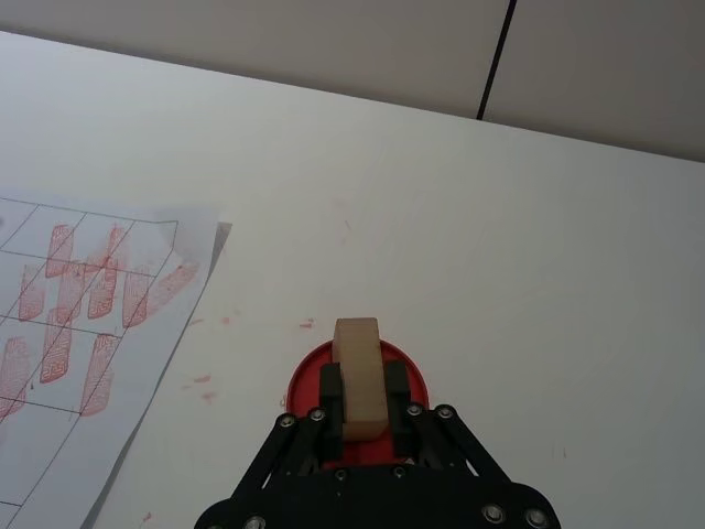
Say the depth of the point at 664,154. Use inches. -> approximately 14.1 inches
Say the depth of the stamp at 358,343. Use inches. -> approximately 6.8 inches
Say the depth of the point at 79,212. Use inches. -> approximately 10.4 inches
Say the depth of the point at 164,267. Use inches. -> approximately 9.7 inches
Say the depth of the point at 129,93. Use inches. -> approximately 12.8 inches
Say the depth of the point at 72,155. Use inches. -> approximately 11.3 inches
